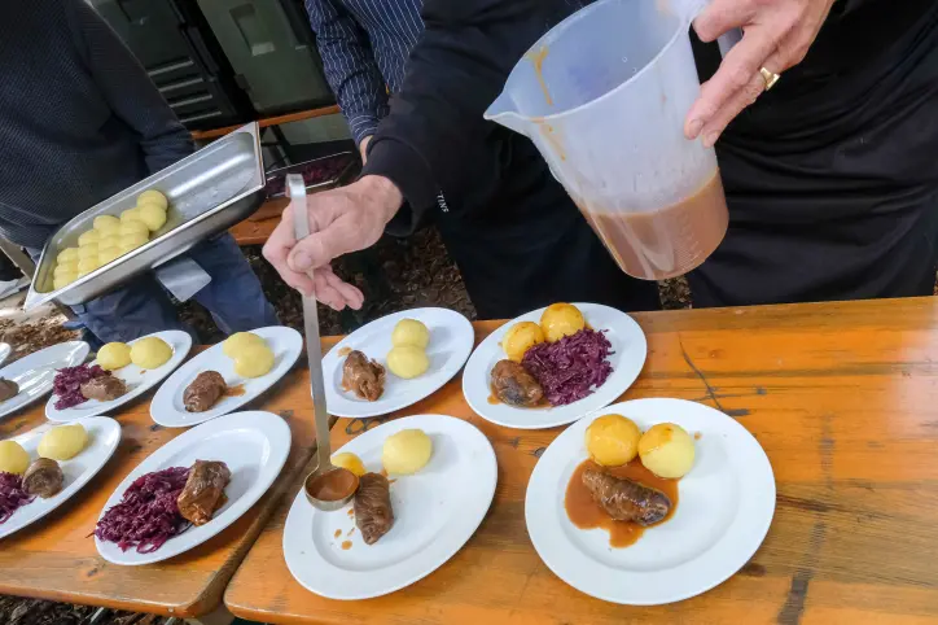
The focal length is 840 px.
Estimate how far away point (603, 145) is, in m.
0.682
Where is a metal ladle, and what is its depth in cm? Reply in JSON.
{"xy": [318, 374], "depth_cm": 89.3}
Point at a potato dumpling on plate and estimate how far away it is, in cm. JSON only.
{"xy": [667, 450], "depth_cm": 76.3}
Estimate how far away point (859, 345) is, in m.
0.834
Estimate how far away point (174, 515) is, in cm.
90.7
